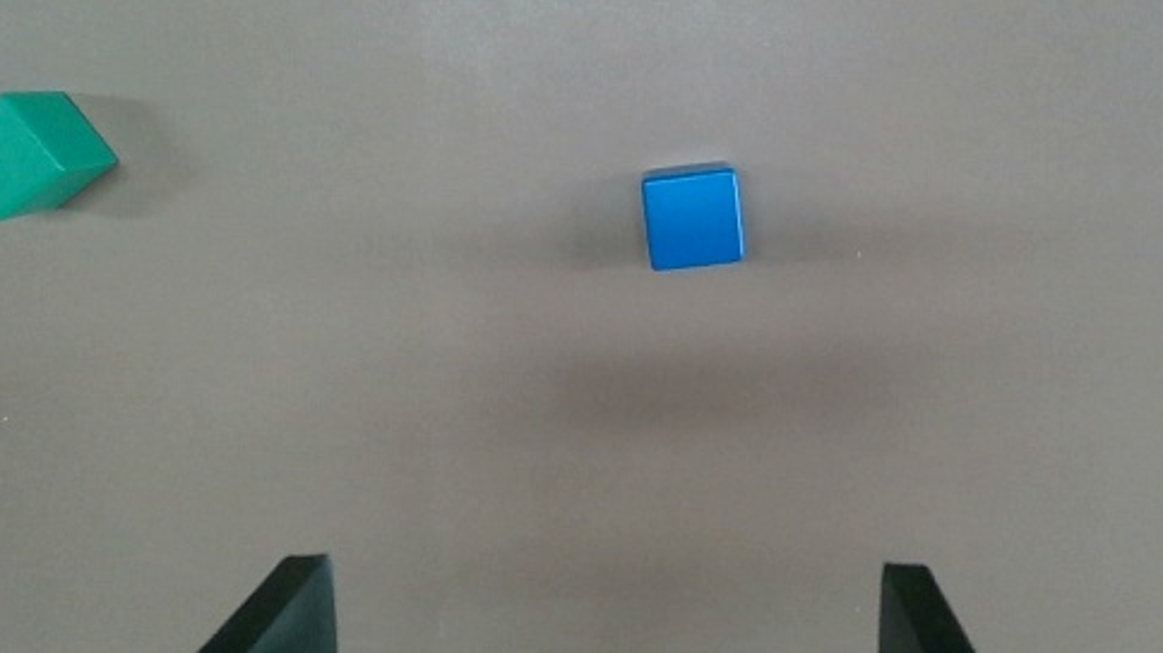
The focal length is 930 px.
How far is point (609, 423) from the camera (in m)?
0.56
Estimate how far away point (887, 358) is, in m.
0.56
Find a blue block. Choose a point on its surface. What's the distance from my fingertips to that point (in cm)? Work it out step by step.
Where the fingertips would meet: pixel (615, 582), depth ≈ 16.4 cm
Blue block: pixel (695, 229), depth ≈ 49.2 cm
Forward = object depth − fingertip depth = 49.2 − 16.4 = 32.8 cm
Right of the fingertips ≈ 2.1 cm
Down from the fingertips ≈ -6.7 cm
Distance = √(forward² + right² + down²) = √(32.8² + 2.1² + (-6.7)²) = 33.5 cm
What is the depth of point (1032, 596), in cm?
58.7
